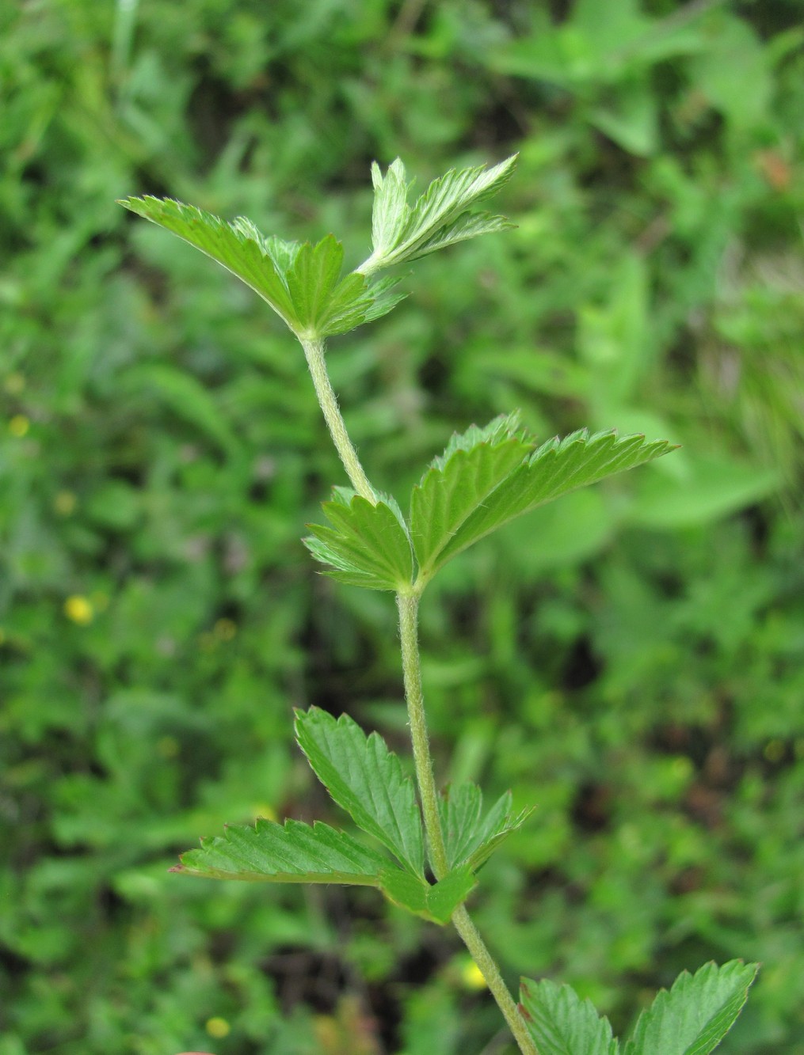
Seen from the camera, the hairy stem located at 420,729 lies at a depth of 13 centimeters.
The distance between the lens and the broad green leaf located at 277,268 is 13 centimeters.
In real life, the broad green leaf located at 277,268 is about 3 centimeters long.
